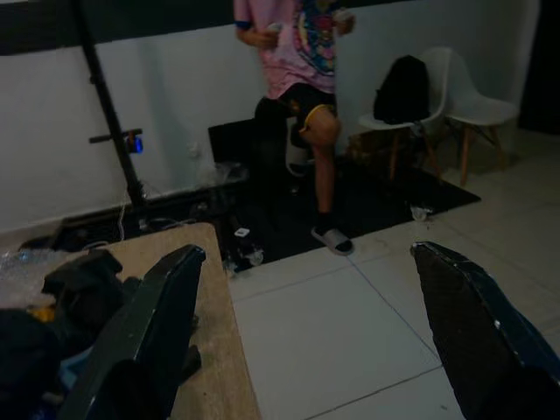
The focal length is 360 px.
The estimated depth of the spot at (330, 54) from the camera is 1.49 metres.
The spot at (325, 58) is farther from the camera than the spot at (483, 309) by 1.41 metres.
The camera is separated from the spot at (312, 115) by 1.37 metres.
The vector from the spot at (153, 301) to the spot at (353, 250) has a length of 1.59 metres.
Measured from the camera, the farther of the spot at (153, 301) and the spot at (219, 286) is the spot at (219, 286).
In the real scene, the spot at (330, 54) and the spot at (312, 115) are separated by 0.32 metres, point to point.
